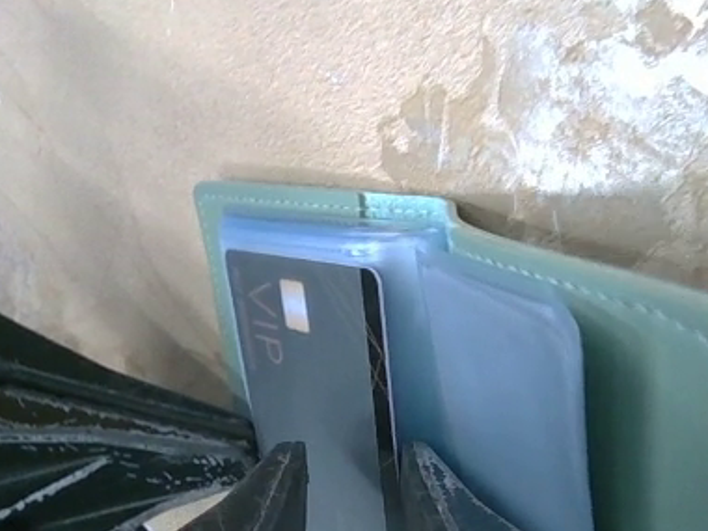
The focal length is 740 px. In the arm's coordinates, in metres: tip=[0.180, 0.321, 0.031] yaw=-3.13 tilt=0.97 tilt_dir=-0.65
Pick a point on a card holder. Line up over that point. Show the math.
Card holder: at (679, 358)
Where the gripper would land: (363, 453)
Gap right in the picture ≈ 0.061 m
Gap up in the picture ≈ 0.036 m
Picture right, in the arm's axes = (cos(yaw), sin(yaw)) = (cos(-3.13), sin(-3.13)) = (-1.000, -0.012)
Picture up, in the arm's axes = (-sin(yaw), cos(yaw)) = (0.012, -1.000)
Move = gap right × picture right + gap up × picture up = 0.061 × (-1.000, -0.012) + 0.036 × (0.012, -1.000) = (-0.061, -0.037) m
Goal = tip + move = (0.180, 0.321) + (-0.061, -0.037) = (0.119, 0.284) m
Length of the move = √((-0.061)² + (-0.037)²) = 0.071 m
Already lined up (within 0.02 m)? 0.071 ≥ 0.02, so no
